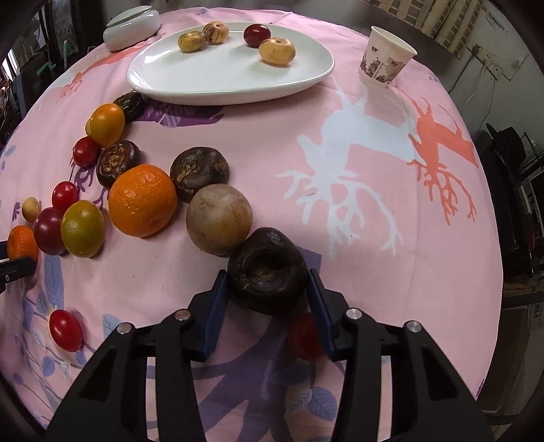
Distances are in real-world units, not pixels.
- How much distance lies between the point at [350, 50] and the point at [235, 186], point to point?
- 36 cm.
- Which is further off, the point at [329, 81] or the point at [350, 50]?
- The point at [350, 50].
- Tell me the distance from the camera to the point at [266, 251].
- 11 cm.
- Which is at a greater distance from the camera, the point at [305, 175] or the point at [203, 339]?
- The point at [305, 175].
